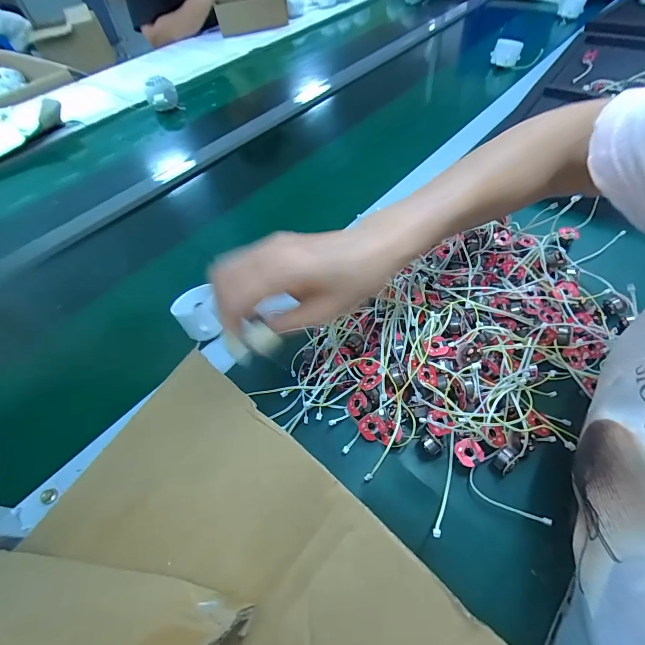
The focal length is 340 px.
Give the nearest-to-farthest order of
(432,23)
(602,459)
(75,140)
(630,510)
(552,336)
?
1. (630,510)
2. (602,459)
3. (552,336)
4. (75,140)
5. (432,23)

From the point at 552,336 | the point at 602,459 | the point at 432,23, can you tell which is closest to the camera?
the point at 602,459

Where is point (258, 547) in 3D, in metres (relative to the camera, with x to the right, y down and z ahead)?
(-0.037, 0.131, 0.200)

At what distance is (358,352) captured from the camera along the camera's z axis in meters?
0.301

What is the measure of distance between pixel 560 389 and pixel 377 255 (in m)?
0.214

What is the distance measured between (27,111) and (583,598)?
124.2cm

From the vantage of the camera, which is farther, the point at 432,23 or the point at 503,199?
the point at 432,23

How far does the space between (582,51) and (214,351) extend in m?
0.891

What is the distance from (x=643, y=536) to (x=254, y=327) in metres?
0.214

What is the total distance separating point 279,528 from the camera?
0.203 metres

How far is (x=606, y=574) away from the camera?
15.5 cm

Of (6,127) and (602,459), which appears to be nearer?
(602,459)

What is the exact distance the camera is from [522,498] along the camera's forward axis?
249 millimetres

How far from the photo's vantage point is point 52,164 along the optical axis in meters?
0.672

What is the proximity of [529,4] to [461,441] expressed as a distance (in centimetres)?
132.2

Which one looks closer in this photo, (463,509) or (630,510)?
(630,510)

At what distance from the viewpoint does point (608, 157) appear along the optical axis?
0.232 metres

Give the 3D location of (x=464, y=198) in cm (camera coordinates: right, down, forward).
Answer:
(10.3, -9.0, 24.9)

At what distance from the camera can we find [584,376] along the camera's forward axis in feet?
0.957

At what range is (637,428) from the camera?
0.581ft

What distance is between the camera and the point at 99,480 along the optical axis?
0.236 metres

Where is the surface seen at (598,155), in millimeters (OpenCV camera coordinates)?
(190, -115, 236)

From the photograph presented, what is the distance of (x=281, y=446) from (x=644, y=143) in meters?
0.293
